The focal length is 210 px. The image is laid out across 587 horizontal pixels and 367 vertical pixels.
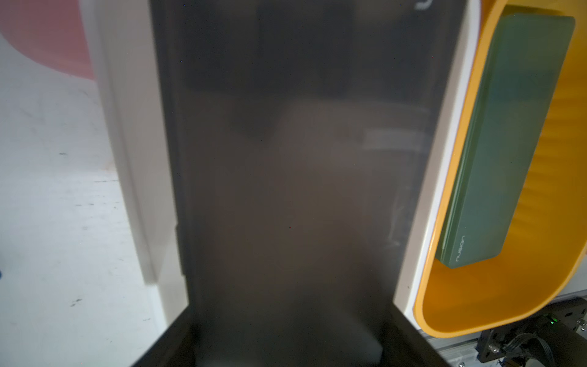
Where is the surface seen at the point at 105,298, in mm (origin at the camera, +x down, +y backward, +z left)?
(91, -167, 150)

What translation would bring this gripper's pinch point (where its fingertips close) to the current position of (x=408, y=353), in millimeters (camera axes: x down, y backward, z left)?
(-8, 42, -31)

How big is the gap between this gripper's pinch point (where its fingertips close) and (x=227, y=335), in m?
0.038

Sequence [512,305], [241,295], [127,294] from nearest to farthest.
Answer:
[241,295]
[127,294]
[512,305]

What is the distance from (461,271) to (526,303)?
5.1 centimetres

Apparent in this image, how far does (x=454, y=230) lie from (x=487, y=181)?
0.157 ft

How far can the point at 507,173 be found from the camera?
0.179 m

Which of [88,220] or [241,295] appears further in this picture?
[88,220]

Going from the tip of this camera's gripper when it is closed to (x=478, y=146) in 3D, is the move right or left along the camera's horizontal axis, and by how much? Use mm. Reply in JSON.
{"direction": "right", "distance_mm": 150}

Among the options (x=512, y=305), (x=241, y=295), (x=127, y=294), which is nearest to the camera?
(x=241, y=295)

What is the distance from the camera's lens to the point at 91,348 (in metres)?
0.178

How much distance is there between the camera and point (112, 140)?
136mm

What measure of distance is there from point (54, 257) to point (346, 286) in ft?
0.684

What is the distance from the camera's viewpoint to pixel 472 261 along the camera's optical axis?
207 millimetres

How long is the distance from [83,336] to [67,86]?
188 millimetres

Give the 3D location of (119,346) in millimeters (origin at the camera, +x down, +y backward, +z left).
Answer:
(140, -183, 151)

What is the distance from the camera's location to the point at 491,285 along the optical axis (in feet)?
0.668

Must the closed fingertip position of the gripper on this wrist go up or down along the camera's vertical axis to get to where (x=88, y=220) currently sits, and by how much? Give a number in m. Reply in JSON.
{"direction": "up", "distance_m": 0.023}

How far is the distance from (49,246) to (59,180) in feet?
0.164

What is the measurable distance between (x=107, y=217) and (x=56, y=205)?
0.099ft

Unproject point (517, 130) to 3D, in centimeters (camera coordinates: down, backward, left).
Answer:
(-3.7, -16.7, -18.6)

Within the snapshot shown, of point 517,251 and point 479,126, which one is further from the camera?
point 517,251

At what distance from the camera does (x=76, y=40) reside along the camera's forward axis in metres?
0.105

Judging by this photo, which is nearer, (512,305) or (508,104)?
(508,104)

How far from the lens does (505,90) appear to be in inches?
6.02

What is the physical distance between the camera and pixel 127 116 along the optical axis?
134 millimetres

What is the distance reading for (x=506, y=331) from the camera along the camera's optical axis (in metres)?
0.304
